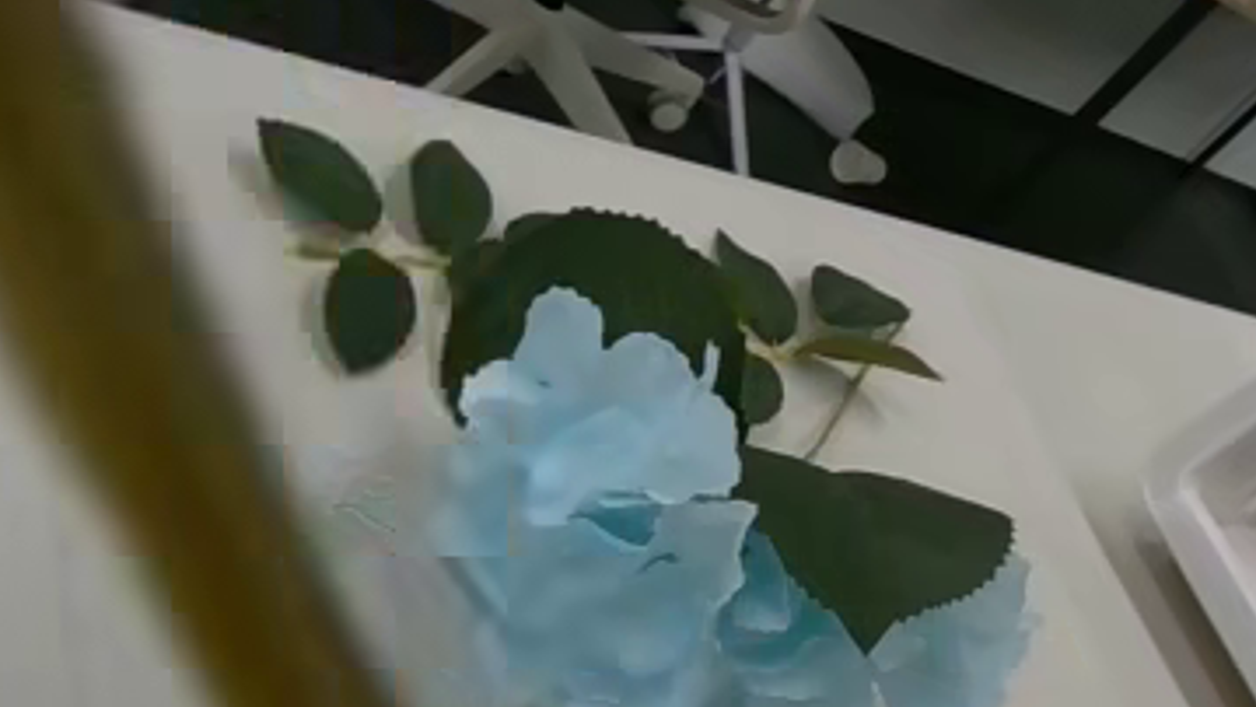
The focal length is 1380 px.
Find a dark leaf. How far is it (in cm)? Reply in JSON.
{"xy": [316, 176], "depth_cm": 42.2}
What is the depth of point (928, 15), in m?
2.768
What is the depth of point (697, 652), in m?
0.341
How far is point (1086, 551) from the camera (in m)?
0.594
